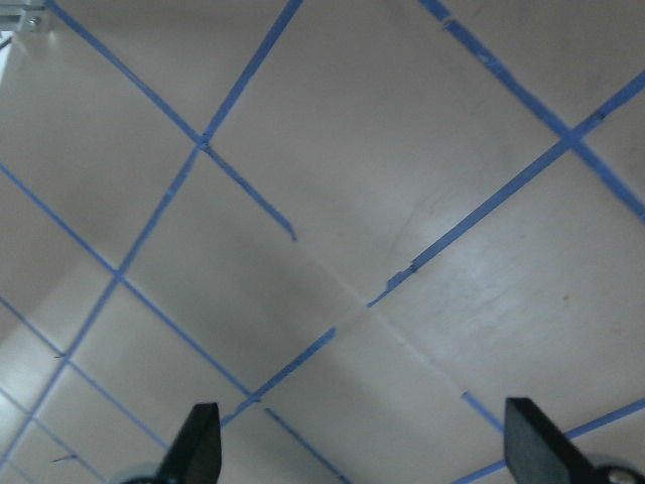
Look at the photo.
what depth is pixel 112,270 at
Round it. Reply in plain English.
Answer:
That's 62 centimetres.
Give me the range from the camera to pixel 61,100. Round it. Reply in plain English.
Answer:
Roughly 52 centimetres.
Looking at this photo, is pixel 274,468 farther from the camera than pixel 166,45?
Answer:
yes
